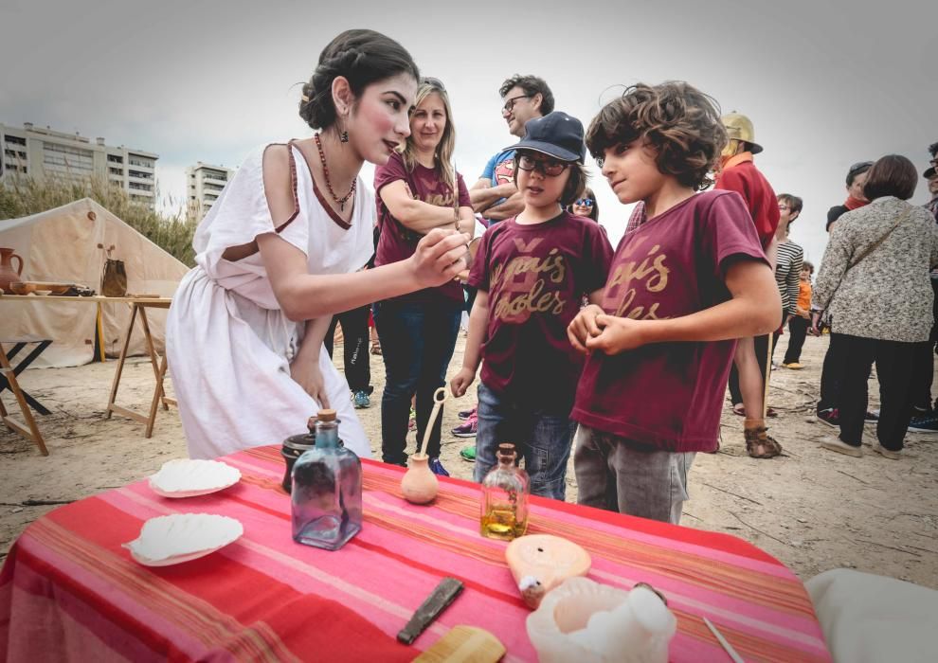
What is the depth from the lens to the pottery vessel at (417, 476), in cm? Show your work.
Opposite edges: (419, 453), (419, 505)
Real size parallel to the image plane: about 11.3 cm
Apparent size = 505 - 453 = 52 px
Focal length: about 470 px
Depth = focal length * real size / apparent size = 470 * 11.3 / 52 = 102.1 cm
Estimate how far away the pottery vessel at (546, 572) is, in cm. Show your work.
Opposite edges: (520, 593), (586, 551)
Real size parallel to the image plane: about 13.0 cm
Apparent size = sqrt((586 - 520)^2 + (593 - 551)^2) = 78 px
Depth = focal length * real size / apparent size = 470 * 13.0 / 78 = 78.3 cm
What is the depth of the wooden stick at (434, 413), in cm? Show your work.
Opposite edges: (445, 386), (418, 459)
Real size parallel to the image plane: about 19.0 cm
Apparent size = sqrt((445 - 418)^2 + (459 - 386)^2) = 78 px
Depth = focal length * real size / apparent size = 470 * 19.0 / 78 = 114.5 cm
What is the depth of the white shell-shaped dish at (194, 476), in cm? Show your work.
Opposite edges: (147, 480), (241, 474)
Real size parallel to the image plane: about 21.6 cm
Apparent size = sqrt((241 - 147)^2 + (480 - 474)^2) = 94 px
Depth = focal length * real size / apparent size = 470 * 21.6 / 94 = 108.0 cm
